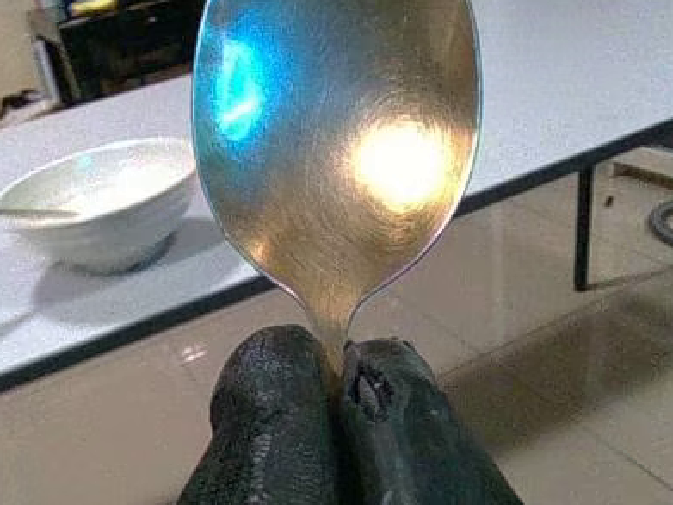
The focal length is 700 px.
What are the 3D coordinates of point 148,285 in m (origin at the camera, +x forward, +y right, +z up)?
(0.471, -0.128, -0.023)

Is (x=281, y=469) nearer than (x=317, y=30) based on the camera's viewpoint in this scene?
Yes

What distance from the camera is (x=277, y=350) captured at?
9.2cm

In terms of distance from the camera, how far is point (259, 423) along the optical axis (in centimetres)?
7.2

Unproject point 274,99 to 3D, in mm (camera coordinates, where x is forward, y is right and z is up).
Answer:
(112, -10, 24)

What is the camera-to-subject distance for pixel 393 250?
4.40 inches

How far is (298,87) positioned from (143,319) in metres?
0.347

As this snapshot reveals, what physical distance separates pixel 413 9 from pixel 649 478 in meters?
1.120

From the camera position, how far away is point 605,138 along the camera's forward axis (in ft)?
1.864

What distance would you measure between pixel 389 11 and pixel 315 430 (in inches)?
2.68

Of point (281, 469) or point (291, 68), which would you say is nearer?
point (281, 469)

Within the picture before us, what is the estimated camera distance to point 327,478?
0.065 metres

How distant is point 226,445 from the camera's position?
0.071 m

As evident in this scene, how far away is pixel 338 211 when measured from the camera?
0.366ft

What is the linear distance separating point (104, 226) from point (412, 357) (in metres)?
0.379

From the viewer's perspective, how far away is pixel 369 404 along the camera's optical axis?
0.256 ft

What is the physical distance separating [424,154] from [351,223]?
1.5 cm

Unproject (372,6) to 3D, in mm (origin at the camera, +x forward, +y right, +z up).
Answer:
(111, 5, 37)

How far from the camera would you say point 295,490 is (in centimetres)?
6.2
